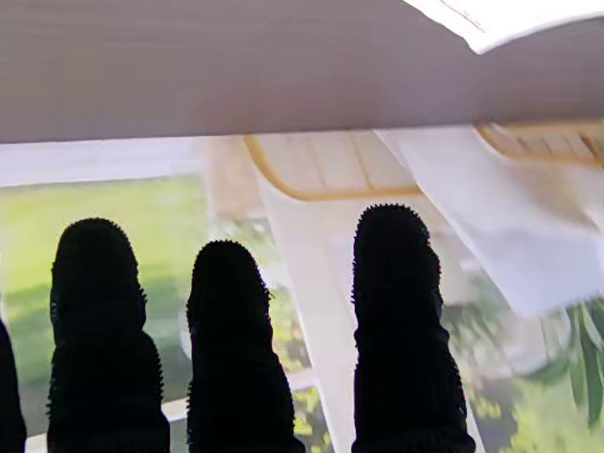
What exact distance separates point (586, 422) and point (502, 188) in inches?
9.39

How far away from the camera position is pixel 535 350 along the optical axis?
604mm

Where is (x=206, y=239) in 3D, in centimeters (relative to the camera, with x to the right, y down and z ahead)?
(-7.8, 1.0, 49.6)

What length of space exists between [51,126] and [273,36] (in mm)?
174

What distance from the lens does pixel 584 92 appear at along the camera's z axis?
2.299 ft

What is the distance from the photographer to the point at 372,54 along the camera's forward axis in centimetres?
44.4

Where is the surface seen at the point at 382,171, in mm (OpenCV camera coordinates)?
(76, -55, 616)

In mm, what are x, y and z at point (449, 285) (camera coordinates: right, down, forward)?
(131, 53, 591)

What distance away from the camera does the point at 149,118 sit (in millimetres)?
456

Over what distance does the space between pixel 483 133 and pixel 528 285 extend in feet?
0.598

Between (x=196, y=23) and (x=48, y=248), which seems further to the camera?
(x=48, y=248)

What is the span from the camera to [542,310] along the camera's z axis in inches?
24.81

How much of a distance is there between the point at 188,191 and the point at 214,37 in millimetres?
174

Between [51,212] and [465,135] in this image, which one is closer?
[51,212]

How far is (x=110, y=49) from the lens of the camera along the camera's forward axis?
0.337 m

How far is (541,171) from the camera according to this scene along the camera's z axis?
2.413 feet

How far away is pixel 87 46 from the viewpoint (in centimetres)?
32.7

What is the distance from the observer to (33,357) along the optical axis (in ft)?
1.324

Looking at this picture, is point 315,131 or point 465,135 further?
point 465,135

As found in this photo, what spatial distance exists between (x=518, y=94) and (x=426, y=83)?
148mm

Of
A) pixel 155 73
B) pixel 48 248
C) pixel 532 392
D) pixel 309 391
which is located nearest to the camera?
pixel 155 73

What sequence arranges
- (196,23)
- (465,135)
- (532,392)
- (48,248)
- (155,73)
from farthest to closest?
1. (465,135)
2. (532,392)
3. (48,248)
4. (155,73)
5. (196,23)

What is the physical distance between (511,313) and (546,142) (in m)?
0.255
